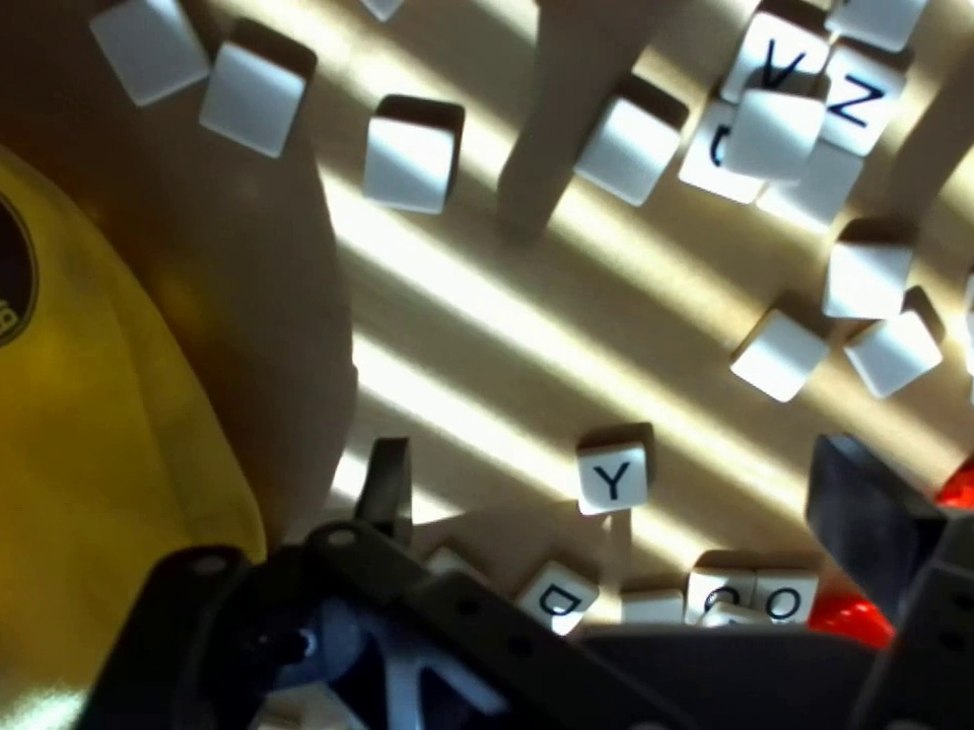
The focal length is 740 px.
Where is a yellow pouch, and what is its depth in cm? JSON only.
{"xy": [28, 467], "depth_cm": 14.8}
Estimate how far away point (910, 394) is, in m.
0.200
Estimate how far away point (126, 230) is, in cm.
17.5
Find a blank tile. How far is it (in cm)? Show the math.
Position in the image: (781, 353)
Endpoints: (757, 387), (801, 326)
Apparent size = sqrt((801 - 757)^2 + (387 - 326)^2) = 75 px
True size ≈ 1.9 cm
Distance from the camera = focal length * true size / apparent size = 740 * 1.9 / 75 = 18.7 cm
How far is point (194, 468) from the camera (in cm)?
17.6
